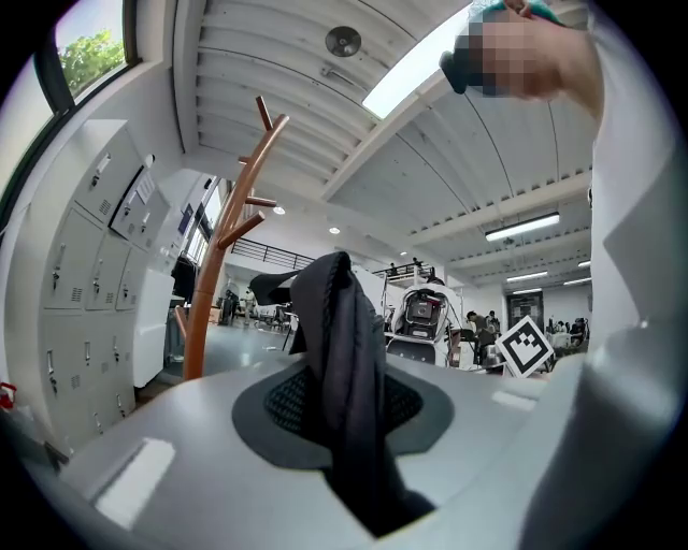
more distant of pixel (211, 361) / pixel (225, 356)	pixel (225, 356)
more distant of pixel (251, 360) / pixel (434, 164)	pixel (251, 360)
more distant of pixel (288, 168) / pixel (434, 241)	pixel (434, 241)
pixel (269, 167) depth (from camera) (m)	1.71
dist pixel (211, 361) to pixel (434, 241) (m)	4.49
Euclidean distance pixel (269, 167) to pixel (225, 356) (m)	2.83
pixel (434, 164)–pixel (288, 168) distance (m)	1.77
